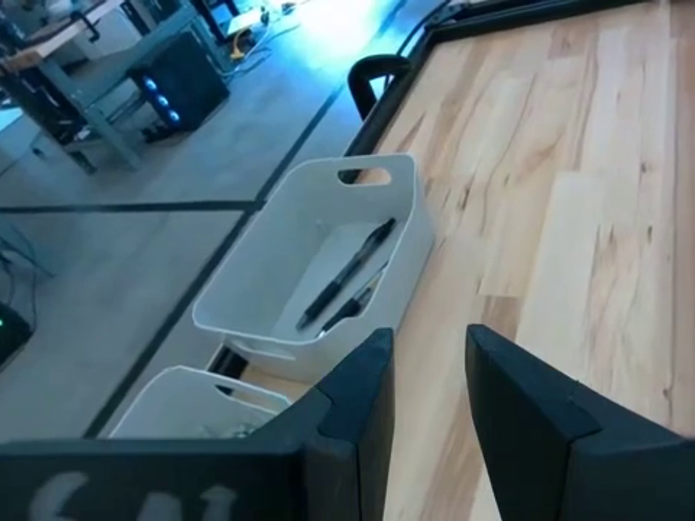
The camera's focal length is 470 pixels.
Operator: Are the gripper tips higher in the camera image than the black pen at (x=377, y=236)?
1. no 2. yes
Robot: 1. no
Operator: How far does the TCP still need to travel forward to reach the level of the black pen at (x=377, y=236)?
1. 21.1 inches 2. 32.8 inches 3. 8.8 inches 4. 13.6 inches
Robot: 4. 13.6 inches
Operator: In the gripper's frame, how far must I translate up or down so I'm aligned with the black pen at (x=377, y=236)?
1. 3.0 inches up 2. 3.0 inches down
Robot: 2. 3.0 inches down
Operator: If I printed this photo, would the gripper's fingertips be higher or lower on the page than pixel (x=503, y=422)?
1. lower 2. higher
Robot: 2. higher
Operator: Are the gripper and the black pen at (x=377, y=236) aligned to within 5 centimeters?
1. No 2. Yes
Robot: 1. No
